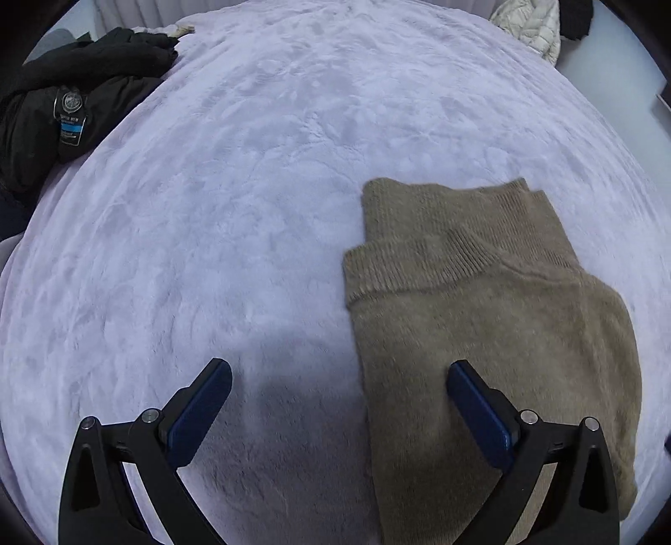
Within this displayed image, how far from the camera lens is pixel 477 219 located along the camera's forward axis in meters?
0.145

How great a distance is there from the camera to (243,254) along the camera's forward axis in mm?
140

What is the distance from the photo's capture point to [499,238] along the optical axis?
0.139m

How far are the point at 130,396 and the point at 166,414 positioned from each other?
0.090m

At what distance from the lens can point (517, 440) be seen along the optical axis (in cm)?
5.2

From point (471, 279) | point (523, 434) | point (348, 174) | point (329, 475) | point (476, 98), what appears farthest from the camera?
point (476, 98)

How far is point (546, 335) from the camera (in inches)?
4.65

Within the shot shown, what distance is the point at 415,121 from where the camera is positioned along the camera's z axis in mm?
179

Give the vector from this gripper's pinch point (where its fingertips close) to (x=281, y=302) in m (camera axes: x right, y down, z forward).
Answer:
(-0.029, -0.027, 0.001)

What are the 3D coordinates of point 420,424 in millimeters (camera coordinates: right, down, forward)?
(39, 64, 103)

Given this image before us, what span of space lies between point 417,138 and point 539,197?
0.111 m

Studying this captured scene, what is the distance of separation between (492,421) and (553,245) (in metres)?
0.145

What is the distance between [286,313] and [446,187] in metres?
0.131

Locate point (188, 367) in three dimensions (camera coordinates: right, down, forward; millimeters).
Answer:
(-82, 45, 120)

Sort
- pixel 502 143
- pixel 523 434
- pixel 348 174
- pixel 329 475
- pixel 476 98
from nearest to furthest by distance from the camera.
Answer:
pixel 523 434 < pixel 329 475 < pixel 348 174 < pixel 502 143 < pixel 476 98

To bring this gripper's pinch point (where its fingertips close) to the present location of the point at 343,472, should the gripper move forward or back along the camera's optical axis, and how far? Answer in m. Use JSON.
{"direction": "back", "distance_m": 0.026}

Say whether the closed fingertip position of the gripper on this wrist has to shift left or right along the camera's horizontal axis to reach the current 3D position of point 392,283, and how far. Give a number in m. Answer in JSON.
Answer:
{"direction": "right", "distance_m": 0.029}

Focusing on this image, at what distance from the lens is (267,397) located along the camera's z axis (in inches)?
4.57

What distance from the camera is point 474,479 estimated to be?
9.2 cm

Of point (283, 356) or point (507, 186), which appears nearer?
point (283, 356)

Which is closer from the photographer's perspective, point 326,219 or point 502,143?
point 326,219

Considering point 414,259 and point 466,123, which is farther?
point 466,123

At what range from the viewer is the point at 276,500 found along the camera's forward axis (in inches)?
3.77

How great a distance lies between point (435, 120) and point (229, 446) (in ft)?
0.917

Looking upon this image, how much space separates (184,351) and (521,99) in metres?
0.445

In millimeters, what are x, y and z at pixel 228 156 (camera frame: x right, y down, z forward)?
(-80, -96, 161)

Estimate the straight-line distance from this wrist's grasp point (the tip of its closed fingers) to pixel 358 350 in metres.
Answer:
0.013
